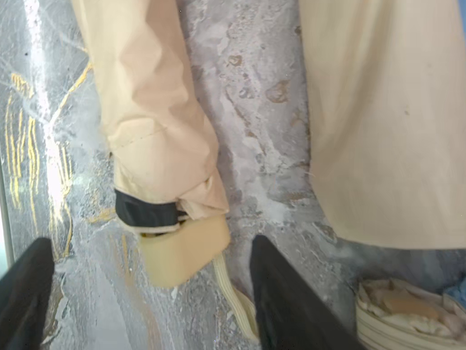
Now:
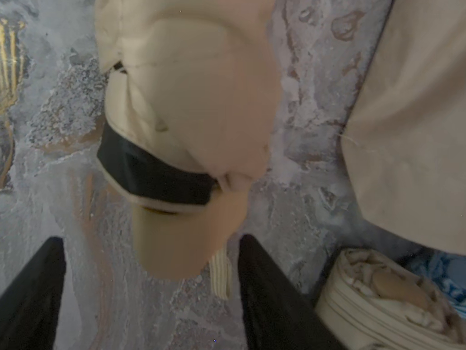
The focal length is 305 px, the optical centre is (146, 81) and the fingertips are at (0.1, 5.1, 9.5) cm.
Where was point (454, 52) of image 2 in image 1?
[348, 92]
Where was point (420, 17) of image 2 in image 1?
[317, 75]
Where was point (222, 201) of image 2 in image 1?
[195, 226]
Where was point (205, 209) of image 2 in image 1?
[180, 230]
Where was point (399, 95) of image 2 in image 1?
[331, 130]
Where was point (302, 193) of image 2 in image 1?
[298, 230]
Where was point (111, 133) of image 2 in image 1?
[117, 192]
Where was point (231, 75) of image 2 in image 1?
[162, 142]
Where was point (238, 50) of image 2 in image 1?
[164, 129]
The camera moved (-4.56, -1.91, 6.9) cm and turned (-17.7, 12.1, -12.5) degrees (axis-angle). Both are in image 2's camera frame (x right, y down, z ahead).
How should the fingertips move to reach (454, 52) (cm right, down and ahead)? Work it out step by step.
Same point in image 1: (348, 92)
Lens distortion: small
Corrected for the turn = (348, 92) rotated by (17.7, -12.1, 12.5) degrees = (271, 34)
Parallax in x = 271 - 454 = -183 px
Pixels from centre = 271 - 146 = 125 px
Depth = (focal length * move right - pixels from centre * move ahead) / parallax = (305 * (-4.56) - 125 * 6.9) / (-183) = (-1390.8 - 862.5) / (-183) = -2253.3 / (-183) = 12.3 cm
Right of the camera = (x - centre x) * depth / focal length = (454 - 146) * 12.3 / 305 = 12.4 cm
Down from the camera = (y - centre y) * depth / focal length = (52 - 81) * 12.3 / 305 = -1.2 cm
From the fingertips = (right, down, depth) - fingertips = (12.4, -1.2, 12.3) - (0.1, 5.1, 9.5) = (12.3, -6.3, 2.8) cm
Between the fingers? no
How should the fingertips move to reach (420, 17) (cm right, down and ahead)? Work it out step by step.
Same point in image 1: (317, 75)
Lens distortion: small
Corrected for the turn = (317, 75) rotated by (17.7, -12.1, 12.5) degrees = (252, 12)
Parallax in x = 252 - 420 = -168 px
Pixels from centre = 252 - 146 = 106 px
Depth = (focal length * move right - pixels from centre * move ahead) / parallax = (305 * (-4.56) - 106 * 6.9) / (-168) = (-1390.8 - 731.4) / (-168) = -2122.2 / (-168) = 12.6 cm
Right of the camera ≈ 11.4 cm
Down from the camera ≈ -2.5 cm
From the fingertips = (right, down, depth) - fingertips = (11.4, -2.5, 12.6) - (0.1, 5.1, 9.5) = (11.3, -7.6, 3.1) cm
Between the fingers? no
